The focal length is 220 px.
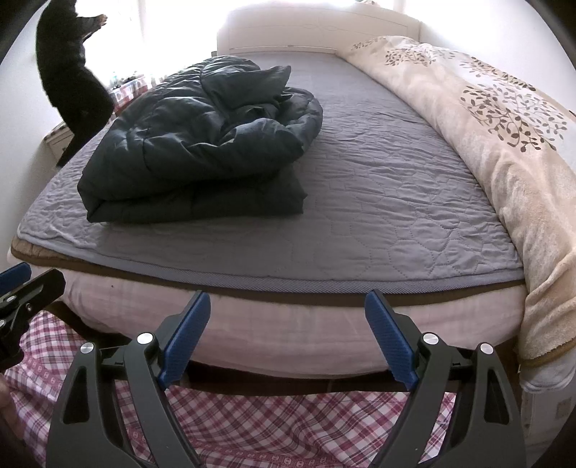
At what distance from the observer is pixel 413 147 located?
1.118 feet

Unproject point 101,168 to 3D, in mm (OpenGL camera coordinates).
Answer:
(-186, 69, -159)

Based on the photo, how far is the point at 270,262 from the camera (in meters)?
0.197

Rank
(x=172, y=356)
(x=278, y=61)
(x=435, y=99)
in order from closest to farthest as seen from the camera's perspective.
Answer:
1. (x=172, y=356)
2. (x=435, y=99)
3. (x=278, y=61)

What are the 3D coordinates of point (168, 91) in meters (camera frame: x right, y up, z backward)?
(-0.137, 0.170, -0.191)

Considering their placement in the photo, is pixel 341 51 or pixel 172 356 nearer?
pixel 172 356

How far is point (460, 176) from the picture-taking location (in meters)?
0.296

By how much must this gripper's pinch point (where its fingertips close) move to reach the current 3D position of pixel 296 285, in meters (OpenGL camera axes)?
(0.008, -0.004, -0.056)

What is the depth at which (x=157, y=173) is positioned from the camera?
158mm

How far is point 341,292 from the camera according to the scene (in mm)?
181

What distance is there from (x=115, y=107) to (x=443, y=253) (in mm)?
1919

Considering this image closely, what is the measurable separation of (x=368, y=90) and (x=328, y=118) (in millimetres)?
369

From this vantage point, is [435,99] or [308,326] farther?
[435,99]

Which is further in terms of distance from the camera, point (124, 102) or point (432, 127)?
point (124, 102)

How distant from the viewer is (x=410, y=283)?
0.593ft

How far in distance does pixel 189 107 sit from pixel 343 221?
0.194m

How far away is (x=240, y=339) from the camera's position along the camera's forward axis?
172 millimetres

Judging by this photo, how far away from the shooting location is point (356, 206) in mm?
241

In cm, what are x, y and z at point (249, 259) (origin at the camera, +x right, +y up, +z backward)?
(-3.3, -2.0, -19.8)

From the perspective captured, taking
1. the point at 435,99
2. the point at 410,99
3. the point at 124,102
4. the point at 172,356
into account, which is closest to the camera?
the point at 172,356

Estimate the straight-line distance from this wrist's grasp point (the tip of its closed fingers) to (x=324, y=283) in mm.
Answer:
65

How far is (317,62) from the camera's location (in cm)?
99.4

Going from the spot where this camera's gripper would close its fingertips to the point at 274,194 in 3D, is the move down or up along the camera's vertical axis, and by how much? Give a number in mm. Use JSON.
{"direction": "up", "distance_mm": 77}

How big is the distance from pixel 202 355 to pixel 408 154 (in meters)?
0.409

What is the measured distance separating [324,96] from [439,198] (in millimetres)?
415

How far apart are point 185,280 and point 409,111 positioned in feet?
2.195

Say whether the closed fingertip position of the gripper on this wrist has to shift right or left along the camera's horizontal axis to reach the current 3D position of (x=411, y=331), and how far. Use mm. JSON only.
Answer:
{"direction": "right", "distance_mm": 49}
